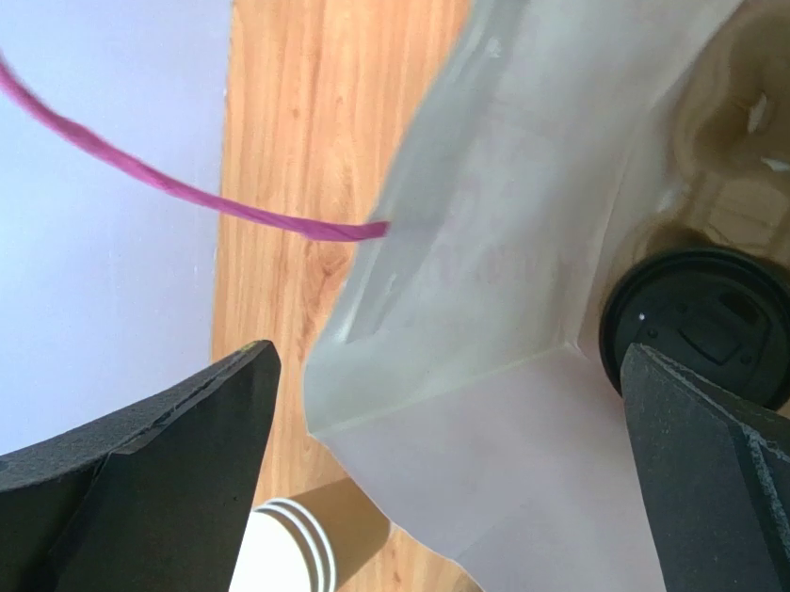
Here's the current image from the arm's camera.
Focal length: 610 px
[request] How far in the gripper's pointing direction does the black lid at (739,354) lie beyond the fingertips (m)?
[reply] 0.083 m forward.
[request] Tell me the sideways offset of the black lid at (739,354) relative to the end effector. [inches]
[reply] That's 5.4 in to the right.
